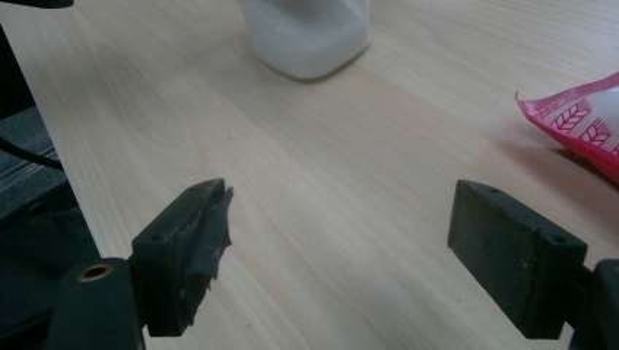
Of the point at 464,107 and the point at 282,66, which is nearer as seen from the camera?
the point at 464,107

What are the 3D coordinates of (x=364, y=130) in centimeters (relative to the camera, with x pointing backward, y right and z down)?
(-18.3, 3.2, -2.5)

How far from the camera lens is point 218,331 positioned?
12.9 cm

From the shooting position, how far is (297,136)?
187mm

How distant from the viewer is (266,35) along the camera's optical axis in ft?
0.671

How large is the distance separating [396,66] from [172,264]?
0.639 ft

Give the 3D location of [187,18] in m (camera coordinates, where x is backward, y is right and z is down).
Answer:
(-0.294, -0.113, -0.146)

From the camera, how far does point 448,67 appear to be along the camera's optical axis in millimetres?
205

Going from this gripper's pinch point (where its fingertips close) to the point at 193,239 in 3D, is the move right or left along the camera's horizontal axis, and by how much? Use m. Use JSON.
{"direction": "left", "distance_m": 0.036}

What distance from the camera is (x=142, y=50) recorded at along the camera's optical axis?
0.270m

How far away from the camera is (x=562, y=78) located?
0.187 m

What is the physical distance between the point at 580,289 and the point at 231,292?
11.9 cm

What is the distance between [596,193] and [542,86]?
0.242 feet

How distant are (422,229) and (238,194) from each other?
3.67 inches

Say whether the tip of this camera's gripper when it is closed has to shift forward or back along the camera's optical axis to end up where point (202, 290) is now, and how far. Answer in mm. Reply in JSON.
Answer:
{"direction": "back", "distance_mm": 38}

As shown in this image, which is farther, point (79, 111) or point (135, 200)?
point (79, 111)

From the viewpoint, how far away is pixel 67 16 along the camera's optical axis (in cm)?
33.4

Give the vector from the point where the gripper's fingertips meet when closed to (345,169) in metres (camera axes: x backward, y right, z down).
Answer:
(-0.056, 0.010, -0.009)

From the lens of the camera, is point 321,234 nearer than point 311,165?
Yes

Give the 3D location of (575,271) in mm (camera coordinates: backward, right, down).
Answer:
(-62, 53, 19)

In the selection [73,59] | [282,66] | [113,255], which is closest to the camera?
[113,255]

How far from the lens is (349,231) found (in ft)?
0.485

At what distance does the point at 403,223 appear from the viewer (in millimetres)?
146

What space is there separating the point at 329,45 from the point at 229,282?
15.2 centimetres

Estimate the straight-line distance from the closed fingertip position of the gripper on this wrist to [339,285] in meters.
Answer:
0.046

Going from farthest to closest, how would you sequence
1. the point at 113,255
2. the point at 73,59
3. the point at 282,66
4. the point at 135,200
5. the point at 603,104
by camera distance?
the point at 73,59 → the point at 282,66 → the point at 135,200 → the point at 113,255 → the point at 603,104

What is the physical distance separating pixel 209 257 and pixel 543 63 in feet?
0.746
